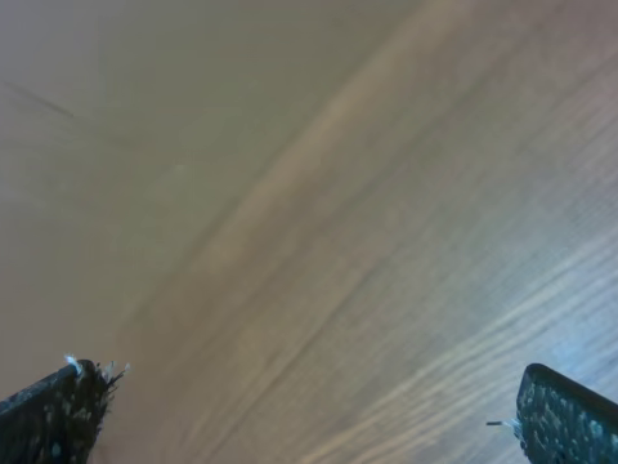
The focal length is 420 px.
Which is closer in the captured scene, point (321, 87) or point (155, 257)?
point (321, 87)

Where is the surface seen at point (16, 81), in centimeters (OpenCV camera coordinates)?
(-31.5, -16.1, 45.0)

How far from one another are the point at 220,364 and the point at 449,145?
400 mm

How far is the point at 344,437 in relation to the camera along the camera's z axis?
40.8 cm

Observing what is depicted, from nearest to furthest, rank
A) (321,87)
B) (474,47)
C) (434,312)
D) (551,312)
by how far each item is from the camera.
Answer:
(551,312)
(434,312)
(474,47)
(321,87)

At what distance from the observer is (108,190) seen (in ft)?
1.887

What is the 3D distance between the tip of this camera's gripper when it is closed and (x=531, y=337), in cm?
29.4

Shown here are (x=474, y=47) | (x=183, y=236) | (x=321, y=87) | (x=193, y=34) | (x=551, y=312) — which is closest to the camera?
(x=551, y=312)

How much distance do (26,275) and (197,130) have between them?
33.8cm

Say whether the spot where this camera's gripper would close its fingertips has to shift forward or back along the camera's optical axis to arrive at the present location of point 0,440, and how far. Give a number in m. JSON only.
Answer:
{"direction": "back", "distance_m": 0.031}

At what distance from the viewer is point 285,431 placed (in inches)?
18.04

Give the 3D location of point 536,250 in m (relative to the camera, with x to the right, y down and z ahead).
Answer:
(0.190, 0.016, 0.344)

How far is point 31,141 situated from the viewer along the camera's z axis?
49.6 cm

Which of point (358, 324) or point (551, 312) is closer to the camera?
point (551, 312)

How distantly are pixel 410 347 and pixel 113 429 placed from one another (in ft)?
1.831

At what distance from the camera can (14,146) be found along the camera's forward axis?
1.620 feet

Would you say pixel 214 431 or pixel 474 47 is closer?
pixel 474 47

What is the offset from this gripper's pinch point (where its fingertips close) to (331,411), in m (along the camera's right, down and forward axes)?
(0.022, 0.150, 0.333)

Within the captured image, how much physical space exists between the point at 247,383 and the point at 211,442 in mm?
91

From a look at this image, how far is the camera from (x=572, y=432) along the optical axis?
77mm

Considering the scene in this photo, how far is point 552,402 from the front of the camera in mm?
82

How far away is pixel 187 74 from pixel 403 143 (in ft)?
0.896

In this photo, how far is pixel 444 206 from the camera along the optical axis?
16.29 inches

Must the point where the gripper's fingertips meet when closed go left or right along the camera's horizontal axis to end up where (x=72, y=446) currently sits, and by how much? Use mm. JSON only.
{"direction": "left", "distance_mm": 49}

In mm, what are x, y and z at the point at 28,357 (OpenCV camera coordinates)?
(-491, 220, 738)

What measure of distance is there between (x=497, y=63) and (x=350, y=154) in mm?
190

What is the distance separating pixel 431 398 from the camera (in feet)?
1.193
